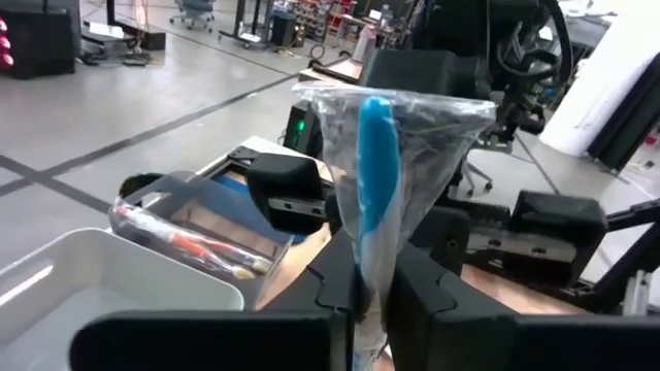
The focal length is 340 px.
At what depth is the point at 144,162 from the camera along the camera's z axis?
7.359 feet

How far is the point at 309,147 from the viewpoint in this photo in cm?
195.2

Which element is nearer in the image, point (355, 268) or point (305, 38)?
point (355, 268)

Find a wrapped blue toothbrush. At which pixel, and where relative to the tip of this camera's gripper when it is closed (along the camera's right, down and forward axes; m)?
(376,169), offset (-0.001, -0.023, -0.041)

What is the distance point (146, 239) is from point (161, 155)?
2.260 meters

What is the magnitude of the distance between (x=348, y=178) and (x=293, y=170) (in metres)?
0.126

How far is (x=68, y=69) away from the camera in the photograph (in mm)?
3137

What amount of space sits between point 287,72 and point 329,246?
5.316 m

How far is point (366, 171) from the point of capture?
70 mm

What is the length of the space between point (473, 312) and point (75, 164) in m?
2.535

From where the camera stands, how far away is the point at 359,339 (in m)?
0.084

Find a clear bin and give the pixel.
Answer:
(201, 223)

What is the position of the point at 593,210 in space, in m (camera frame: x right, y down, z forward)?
(0.118, 0.010, 0.150)

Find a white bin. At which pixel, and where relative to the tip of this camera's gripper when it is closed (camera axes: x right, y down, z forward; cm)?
(103,278), offset (-26.9, 8.2, 26.5)

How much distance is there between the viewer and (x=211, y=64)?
463.5cm

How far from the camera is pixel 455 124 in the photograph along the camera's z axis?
7.3cm

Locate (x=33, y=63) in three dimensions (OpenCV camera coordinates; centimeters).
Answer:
(-258.3, -108.9, 285.8)

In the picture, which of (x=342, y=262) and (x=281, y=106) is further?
(x=281, y=106)

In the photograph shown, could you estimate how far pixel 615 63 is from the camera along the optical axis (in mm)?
4148

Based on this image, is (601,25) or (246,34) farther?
(246,34)
